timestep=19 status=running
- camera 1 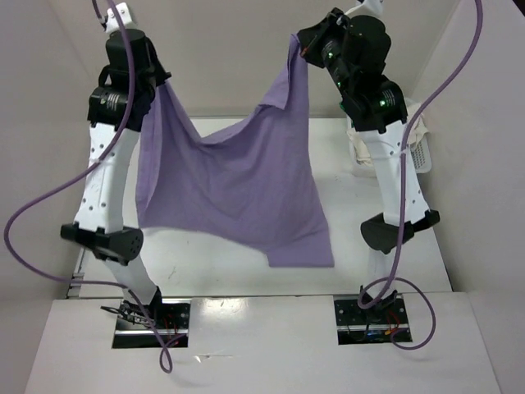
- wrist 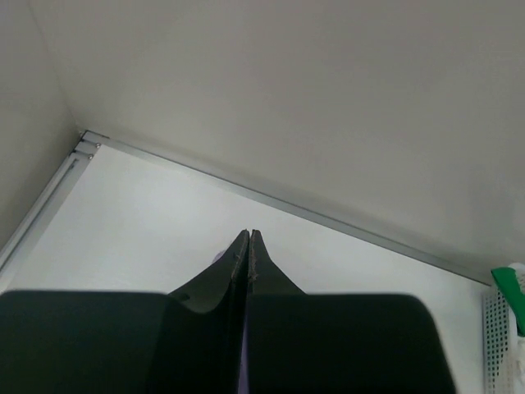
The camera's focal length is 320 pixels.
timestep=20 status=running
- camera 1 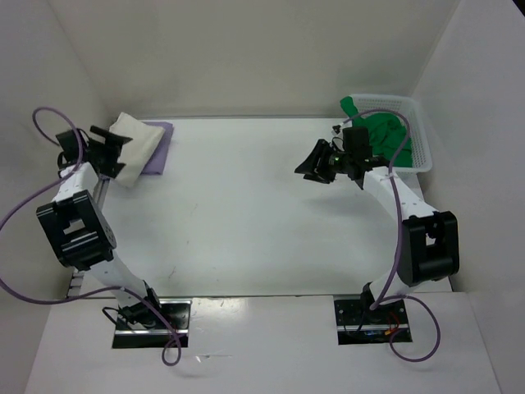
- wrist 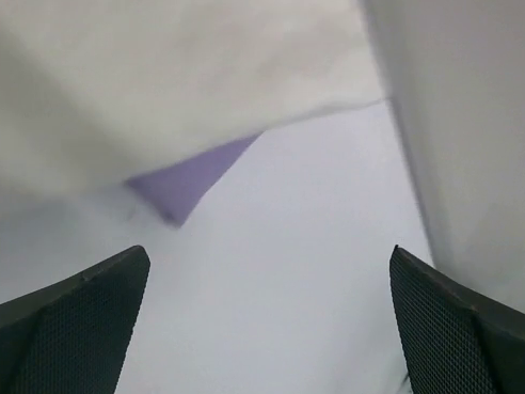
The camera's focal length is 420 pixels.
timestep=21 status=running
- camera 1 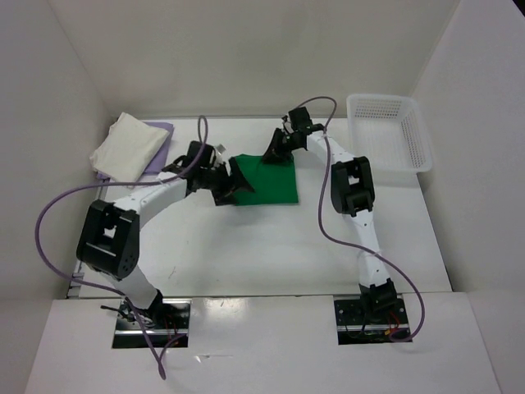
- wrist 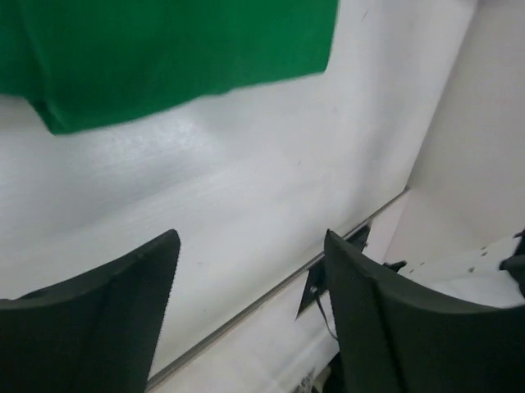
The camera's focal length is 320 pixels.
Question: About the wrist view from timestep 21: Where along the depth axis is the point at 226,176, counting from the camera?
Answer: around 27.9 centimetres

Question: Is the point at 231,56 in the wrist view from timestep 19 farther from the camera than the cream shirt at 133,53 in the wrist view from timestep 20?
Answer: yep

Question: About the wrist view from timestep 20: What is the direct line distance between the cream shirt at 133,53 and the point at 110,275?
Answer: around 12.4 centimetres

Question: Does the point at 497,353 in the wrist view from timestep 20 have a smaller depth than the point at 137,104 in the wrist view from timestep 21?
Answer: yep

